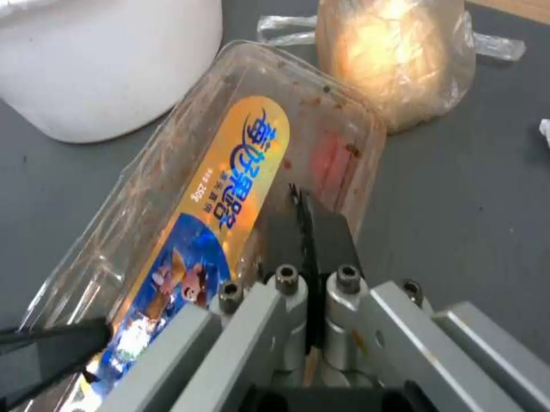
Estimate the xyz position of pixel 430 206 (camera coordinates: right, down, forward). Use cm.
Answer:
(8.9, 0.1, 16.0)

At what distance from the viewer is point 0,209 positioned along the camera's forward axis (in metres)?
0.198

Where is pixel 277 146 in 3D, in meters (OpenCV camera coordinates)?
(0.000, -0.023, 0.144)

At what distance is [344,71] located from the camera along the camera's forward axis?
179 millimetres

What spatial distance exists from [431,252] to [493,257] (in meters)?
0.030

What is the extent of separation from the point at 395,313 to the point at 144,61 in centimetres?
19.5

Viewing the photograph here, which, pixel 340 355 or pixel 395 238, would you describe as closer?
pixel 340 355

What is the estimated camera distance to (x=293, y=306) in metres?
0.087

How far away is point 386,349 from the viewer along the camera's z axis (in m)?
0.076

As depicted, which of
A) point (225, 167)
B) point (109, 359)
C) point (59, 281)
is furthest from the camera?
point (59, 281)

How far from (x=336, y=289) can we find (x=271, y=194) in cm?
5.8

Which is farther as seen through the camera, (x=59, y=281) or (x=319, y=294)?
(x=59, y=281)

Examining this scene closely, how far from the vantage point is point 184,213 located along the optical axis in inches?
5.20

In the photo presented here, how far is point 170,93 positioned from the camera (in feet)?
0.725

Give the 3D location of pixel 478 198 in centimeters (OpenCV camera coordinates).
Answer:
(11.6, -0.3, 15.9)

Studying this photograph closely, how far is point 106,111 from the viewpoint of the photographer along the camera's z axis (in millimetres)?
198

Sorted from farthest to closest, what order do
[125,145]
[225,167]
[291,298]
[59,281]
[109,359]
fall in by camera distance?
[125,145] > [59,281] > [225,167] > [109,359] > [291,298]

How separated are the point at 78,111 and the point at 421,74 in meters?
0.226

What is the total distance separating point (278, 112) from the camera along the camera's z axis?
149 millimetres

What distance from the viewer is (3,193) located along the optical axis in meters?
0.205

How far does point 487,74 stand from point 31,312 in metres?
0.321

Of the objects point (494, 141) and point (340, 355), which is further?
point (494, 141)

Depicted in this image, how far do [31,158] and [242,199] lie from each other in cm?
19.5
